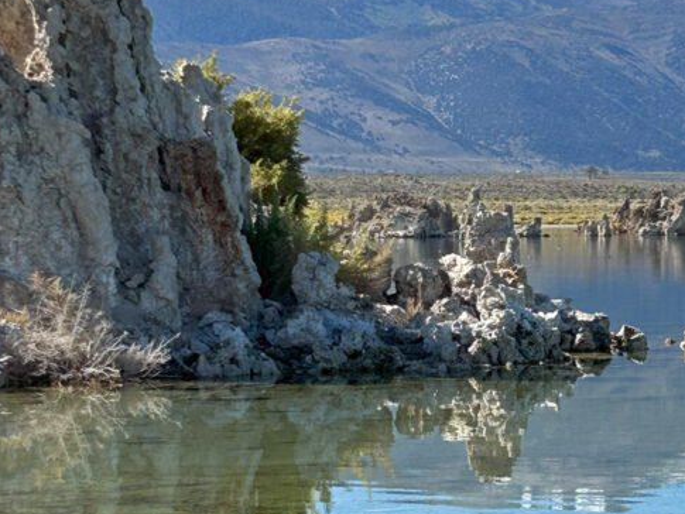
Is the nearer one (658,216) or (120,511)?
(120,511)

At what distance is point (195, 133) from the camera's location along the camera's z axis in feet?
70.0

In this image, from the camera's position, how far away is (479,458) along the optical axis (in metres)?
14.0

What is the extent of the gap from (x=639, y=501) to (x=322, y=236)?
11479 millimetres

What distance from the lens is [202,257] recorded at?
793 inches

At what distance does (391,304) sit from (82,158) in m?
5.48

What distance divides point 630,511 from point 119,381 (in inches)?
302

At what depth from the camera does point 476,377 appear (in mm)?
19471

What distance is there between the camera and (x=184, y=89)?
21438mm

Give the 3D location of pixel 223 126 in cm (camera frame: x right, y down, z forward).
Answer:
(-160, -176, 2374)

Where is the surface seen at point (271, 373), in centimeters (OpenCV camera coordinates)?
(-76, 126, 1887)

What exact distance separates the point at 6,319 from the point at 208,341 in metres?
2.32

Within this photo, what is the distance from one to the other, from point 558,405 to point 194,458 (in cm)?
480

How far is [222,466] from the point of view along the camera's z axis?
1329cm

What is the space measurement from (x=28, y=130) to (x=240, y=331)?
3.13 m

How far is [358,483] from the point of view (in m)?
12.8

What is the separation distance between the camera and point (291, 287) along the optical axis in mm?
21177

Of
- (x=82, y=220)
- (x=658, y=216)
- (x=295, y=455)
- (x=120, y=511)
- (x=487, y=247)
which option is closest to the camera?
(x=120, y=511)

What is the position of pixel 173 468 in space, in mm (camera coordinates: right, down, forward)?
(-1281, 1595, 13194)

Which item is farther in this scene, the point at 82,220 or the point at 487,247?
the point at 487,247

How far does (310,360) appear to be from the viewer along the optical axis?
19.4m

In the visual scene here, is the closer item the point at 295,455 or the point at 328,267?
the point at 295,455

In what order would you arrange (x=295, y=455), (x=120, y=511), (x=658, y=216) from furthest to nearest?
1. (x=658, y=216)
2. (x=295, y=455)
3. (x=120, y=511)
